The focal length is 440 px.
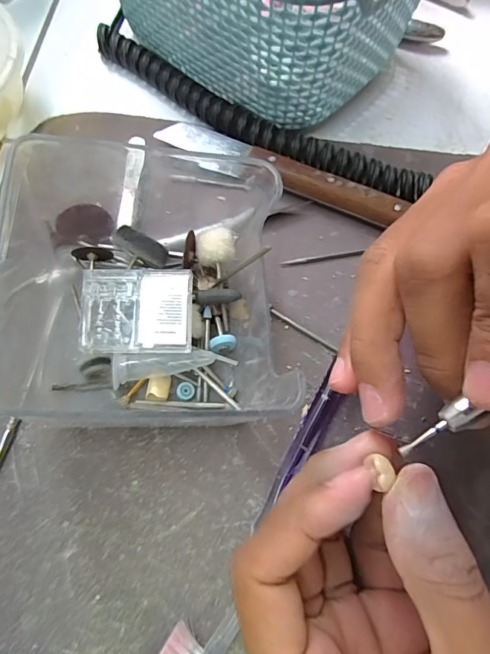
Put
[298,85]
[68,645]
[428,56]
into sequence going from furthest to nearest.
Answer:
[428,56]
[298,85]
[68,645]

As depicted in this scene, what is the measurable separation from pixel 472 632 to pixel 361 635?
44 mm

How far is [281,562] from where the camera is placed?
0.405 feet

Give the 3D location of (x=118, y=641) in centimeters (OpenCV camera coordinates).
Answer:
(-4.8, 11.6, 15.9)

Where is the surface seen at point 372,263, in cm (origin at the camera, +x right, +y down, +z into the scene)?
(3.8, -1.9, 13.7)

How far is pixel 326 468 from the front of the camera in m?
0.139

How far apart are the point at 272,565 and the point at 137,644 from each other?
0.077m

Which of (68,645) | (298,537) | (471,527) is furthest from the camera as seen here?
(471,527)

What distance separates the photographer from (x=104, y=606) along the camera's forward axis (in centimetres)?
16.2

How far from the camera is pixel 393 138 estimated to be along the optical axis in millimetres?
250

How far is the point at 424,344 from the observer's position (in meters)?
0.125

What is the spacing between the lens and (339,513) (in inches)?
4.90

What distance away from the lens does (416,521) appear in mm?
123

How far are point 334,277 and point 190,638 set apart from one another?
160mm

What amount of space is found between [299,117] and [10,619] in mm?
258

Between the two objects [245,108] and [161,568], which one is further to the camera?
[245,108]

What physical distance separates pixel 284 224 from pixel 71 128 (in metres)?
0.137

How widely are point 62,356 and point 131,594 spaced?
9.7 centimetres

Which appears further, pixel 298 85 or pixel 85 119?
pixel 85 119

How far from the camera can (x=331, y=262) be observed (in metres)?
0.217

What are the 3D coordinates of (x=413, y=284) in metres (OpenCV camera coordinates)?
(0.044, -0.012, 0.122)

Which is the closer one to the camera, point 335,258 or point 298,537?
point 298,537

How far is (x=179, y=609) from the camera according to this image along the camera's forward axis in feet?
0.536
